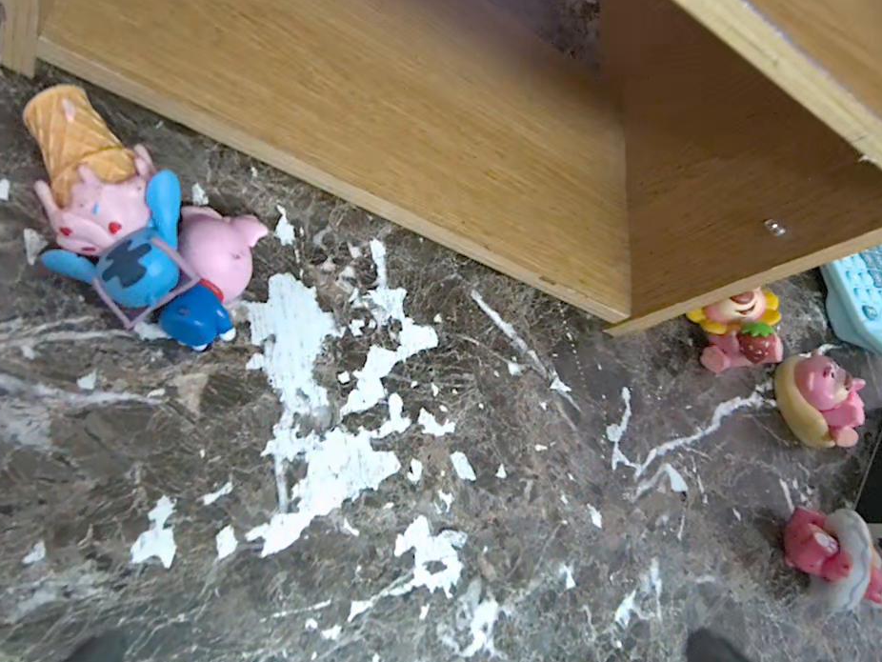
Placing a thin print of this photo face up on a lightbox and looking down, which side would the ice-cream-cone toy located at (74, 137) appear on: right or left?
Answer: left
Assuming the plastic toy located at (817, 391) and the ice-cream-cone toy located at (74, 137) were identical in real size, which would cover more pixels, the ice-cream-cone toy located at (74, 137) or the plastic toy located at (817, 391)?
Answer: the ice-cream-cone toy
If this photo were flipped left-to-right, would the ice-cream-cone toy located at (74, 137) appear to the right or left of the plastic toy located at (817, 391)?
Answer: right
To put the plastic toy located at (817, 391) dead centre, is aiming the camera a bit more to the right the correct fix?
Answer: yes
